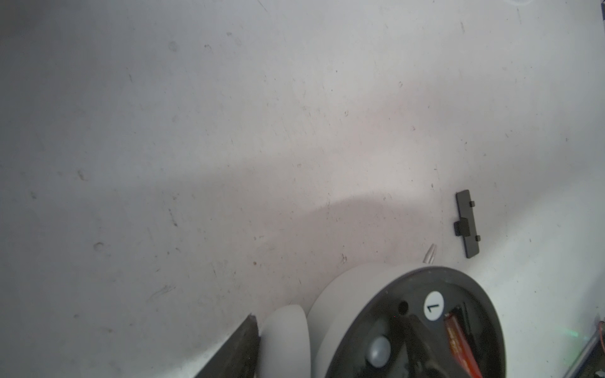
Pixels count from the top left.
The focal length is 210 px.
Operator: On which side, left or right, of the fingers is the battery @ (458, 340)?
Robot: right
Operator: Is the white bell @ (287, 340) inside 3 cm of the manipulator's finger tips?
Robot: yes
